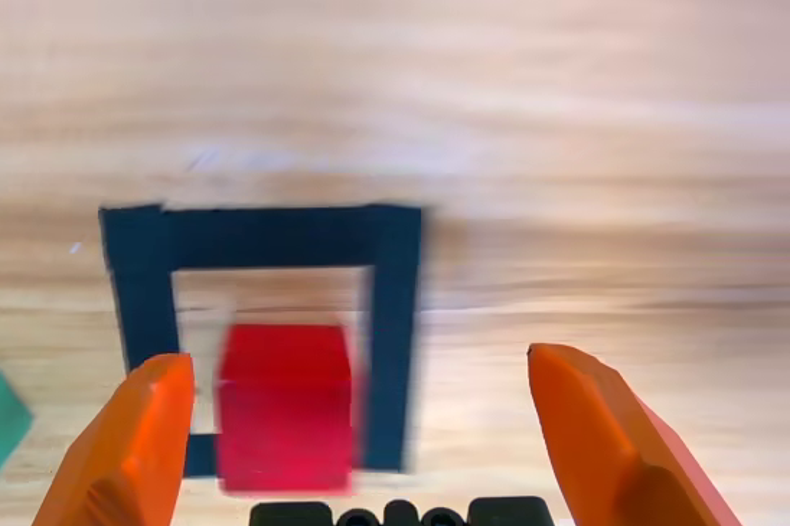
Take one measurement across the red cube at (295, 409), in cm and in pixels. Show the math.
Physical span ~ 3.7 cm
Edge pixels: (218, 409), (351, 409)
Span in the image = 351 - 218 = 133 px
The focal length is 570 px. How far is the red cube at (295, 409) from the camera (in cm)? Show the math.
Distance = focal length * physical span / span in the image = 570 * 3.7 / 133 = 15.9 cm
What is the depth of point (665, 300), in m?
0.195
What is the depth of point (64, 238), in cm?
17.7
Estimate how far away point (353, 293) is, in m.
0.189
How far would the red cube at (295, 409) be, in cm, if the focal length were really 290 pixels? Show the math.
Distance = focal length * physical span / span in the image = 290 * 3.7 / 133 = 8.1 cm
